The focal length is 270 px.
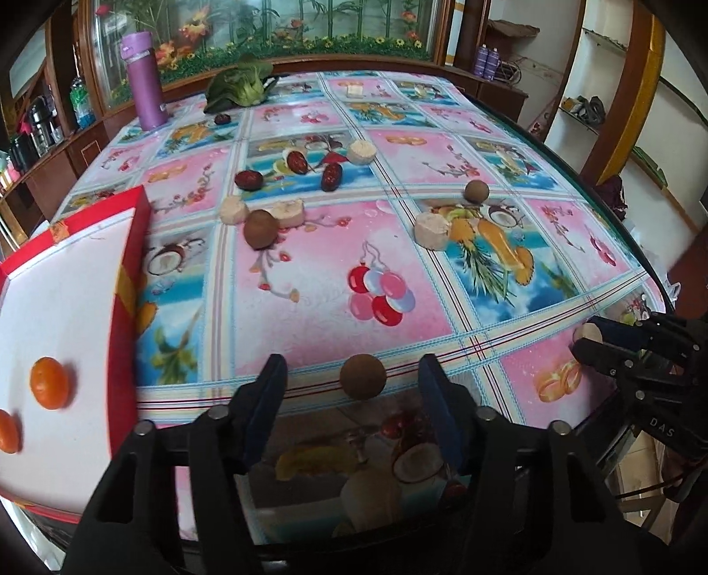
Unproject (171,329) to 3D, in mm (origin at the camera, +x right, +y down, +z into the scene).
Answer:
(-109, 23, 139)

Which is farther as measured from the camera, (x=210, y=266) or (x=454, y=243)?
(x=454, y=243)

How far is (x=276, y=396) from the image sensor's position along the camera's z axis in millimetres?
96

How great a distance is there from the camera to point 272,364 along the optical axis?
102 millimetres

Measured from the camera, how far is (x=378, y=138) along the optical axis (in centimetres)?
29.1

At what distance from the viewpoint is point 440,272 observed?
0.18m

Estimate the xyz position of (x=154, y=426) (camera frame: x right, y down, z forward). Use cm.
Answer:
(-6.1, 4.2, 6.0)

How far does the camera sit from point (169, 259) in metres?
0.17

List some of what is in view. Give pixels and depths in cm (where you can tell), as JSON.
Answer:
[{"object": "purple bottle", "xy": [148, 79]}, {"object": "red tray", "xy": [128, 274], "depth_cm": 13.7}, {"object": "green leafy vegetable", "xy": [241, 86], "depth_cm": 32.8}, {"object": "round brown fruit", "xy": [363, 376], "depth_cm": 11.5}]

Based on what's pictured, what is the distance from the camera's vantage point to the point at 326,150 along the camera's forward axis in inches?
10.50

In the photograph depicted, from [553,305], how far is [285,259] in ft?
0.66

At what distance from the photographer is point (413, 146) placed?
287 mm

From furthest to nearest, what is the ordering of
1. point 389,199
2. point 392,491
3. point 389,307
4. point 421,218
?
point 389,199
point 421,218
point 389,307
point 392,491

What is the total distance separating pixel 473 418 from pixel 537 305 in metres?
0.14

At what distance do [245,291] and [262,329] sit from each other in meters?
0.03

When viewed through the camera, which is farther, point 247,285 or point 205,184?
point 205,184

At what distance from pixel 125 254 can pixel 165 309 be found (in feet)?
0.16

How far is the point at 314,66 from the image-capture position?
938 mm
